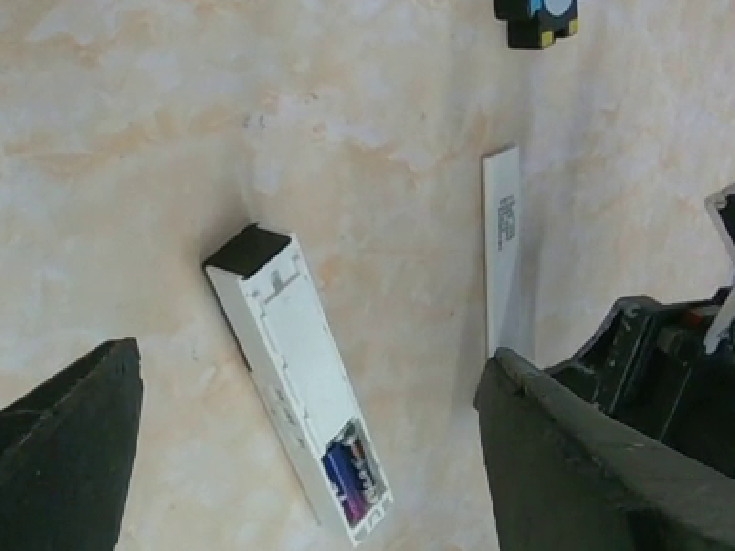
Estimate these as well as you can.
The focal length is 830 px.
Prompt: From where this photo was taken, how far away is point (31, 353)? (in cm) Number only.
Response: 24.7

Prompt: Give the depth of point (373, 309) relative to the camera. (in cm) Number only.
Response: 37.0

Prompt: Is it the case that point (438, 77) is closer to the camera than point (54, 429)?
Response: no

